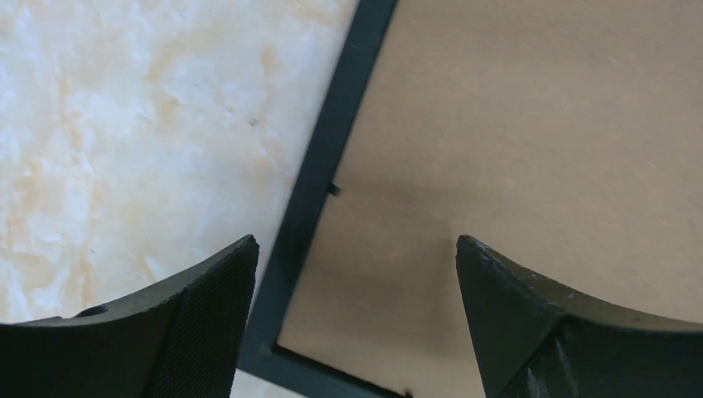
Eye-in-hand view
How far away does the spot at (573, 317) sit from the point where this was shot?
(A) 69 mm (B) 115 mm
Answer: (A) 69 mm
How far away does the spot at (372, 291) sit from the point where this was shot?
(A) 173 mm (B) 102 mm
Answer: (A) 173 mm
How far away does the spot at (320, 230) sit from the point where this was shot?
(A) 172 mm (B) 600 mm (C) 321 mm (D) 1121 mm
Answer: (A) 172 mm
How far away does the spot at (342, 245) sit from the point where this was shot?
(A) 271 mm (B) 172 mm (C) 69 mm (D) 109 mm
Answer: (B) 172 mm
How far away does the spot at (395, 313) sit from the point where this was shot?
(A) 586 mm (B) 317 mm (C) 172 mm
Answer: (C) 172 mm
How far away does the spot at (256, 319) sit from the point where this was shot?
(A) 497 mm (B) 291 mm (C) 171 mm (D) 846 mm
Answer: (C) 171 mm
